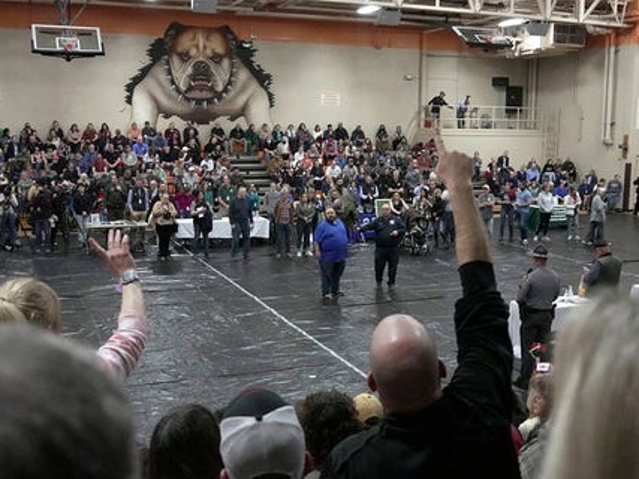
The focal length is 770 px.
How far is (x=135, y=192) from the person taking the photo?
18.6 m

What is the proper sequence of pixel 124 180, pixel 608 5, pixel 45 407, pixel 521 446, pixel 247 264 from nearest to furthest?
pixel 45 407 < pixel 521 446 < pixel 247 264 < pixel 124 180 < pixel 608 5

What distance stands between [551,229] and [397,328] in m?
20.9

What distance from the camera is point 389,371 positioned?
6.98ft

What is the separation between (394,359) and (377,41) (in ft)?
93.2

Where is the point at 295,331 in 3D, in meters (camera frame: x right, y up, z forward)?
(-0.33, -1.28, 10.75)

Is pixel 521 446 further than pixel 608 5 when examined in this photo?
No

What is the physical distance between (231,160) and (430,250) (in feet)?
33.2

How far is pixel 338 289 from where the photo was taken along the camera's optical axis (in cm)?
1339

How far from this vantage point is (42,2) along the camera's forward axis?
972 inches

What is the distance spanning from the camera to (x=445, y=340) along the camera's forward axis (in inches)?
412

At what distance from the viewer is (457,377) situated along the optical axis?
225cm

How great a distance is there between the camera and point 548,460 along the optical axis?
3.46ft

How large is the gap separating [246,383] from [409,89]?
75.9 feet

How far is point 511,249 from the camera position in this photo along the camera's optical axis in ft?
59.9

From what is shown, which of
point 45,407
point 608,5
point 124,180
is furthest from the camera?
point 608,5

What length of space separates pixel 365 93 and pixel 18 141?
41.2 ft

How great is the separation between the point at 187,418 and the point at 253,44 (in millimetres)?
25773

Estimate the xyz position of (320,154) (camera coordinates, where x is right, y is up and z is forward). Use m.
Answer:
(0.05, 2.88, 26.29)

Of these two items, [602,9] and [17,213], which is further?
[602,9]

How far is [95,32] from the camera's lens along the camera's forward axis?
758 inches

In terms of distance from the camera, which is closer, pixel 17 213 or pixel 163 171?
pixel 17 213

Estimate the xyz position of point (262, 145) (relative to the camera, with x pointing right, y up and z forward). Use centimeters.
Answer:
(-197, 324, 2682)
